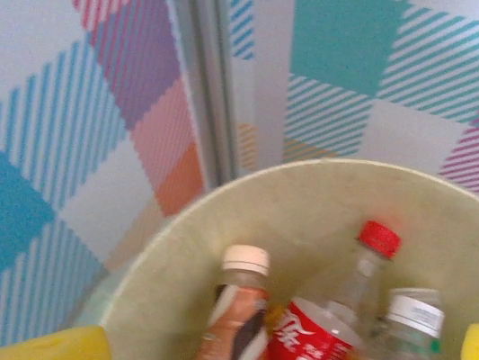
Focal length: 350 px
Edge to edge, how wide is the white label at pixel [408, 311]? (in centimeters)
1.6 cm
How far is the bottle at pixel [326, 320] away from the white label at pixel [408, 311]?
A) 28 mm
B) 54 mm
B
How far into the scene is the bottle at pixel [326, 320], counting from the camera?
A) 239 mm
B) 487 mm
A
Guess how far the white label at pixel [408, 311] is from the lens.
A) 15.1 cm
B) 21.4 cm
B
